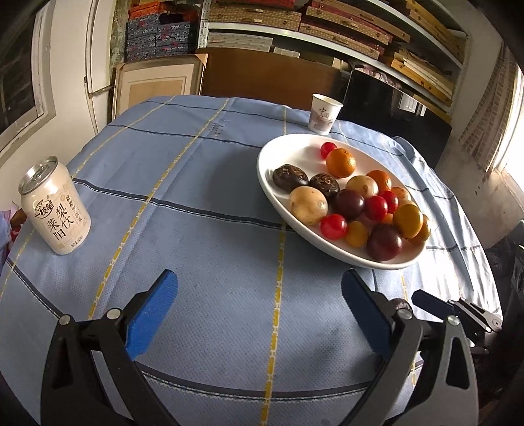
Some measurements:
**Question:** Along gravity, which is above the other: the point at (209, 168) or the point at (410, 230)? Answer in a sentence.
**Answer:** The one that's higher is the point at (410, 230).

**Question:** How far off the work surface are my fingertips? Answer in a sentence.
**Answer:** To bring its tips level with the work surface, the hand must descend 4.6 cm.

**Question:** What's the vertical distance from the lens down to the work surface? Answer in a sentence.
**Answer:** The camera is 16.5 cm above the work surface.

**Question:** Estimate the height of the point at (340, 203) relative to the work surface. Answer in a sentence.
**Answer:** The point at (340, 203) is 3.1 cm above the work surface.

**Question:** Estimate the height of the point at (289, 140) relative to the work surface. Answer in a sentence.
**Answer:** Relative to the work surface, the height of the point at (289, 140) is 3.2 cm.

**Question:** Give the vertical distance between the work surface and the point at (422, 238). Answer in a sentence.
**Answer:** Measured up from the work surface, the point at (422, 238) is at 4.3 cm.

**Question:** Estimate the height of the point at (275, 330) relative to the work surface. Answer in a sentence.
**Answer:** Measured up from the work surface, the point at (275, 330) is at 0.0 cm.

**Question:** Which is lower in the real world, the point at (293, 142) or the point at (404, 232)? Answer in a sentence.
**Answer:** The one that's lower is the point at (293, 142).

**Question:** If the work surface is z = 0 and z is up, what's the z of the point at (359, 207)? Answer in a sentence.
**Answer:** The point at (359, 207) is 3.7 cm above the work surface.

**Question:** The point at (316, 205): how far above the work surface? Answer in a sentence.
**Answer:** Relative to the work surface, the height of the point at (316, 205) is 3.6 cm.

